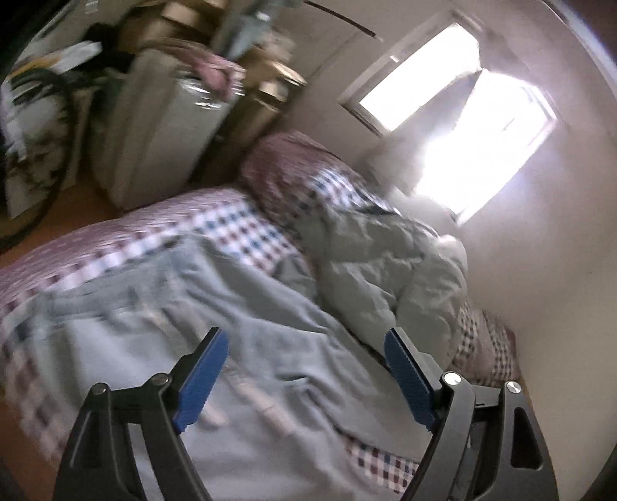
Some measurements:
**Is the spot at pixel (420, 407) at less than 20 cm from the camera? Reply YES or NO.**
YES.

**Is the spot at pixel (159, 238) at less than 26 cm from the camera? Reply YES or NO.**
NO.

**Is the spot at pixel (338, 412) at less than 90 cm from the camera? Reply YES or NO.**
YES.

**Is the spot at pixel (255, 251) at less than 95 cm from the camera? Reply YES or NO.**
YES.

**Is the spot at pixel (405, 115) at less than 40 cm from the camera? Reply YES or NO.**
NO.

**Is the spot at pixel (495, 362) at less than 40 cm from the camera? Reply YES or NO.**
NO.

